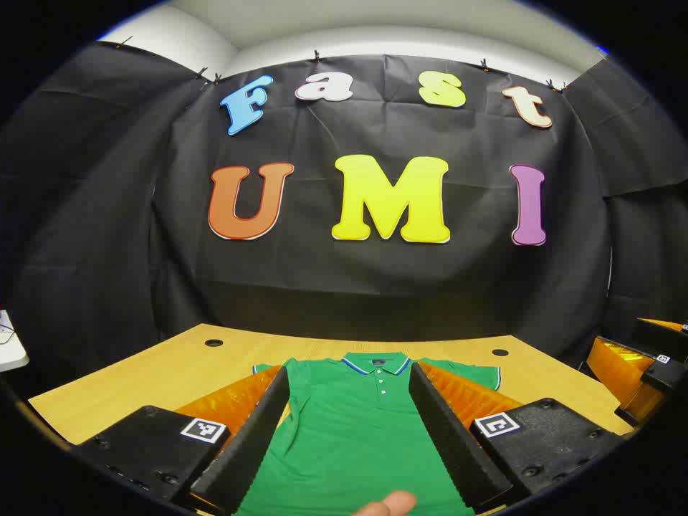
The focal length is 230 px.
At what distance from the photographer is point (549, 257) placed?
54.4 cm

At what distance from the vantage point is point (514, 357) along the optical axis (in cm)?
44.5

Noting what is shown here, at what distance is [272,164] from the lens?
655mm

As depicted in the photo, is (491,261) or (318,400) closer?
(318,400)

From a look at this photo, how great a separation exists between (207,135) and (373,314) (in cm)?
94.4

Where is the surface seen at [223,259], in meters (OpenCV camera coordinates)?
(-0.384, 0.003, 0.660)

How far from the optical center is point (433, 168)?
0.608 m

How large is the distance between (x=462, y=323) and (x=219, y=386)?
0.677 meters

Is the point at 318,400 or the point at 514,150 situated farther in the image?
the point at 514,150

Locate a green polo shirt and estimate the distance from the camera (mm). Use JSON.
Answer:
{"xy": [357, 430], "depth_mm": 254}

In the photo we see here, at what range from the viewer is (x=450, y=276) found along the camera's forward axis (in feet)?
1.980

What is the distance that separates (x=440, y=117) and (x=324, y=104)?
0.407 m

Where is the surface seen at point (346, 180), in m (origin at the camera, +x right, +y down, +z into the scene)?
(0.005, -0.251, 0.626)

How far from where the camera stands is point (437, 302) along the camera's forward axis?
62.2 cm

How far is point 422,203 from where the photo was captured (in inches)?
23.93

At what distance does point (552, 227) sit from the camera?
20.96 inches

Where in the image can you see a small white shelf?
[2, 344]

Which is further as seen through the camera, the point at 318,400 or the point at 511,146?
the point at 511,146

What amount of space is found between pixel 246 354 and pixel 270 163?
640 mm

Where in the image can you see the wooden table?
(135, 380)
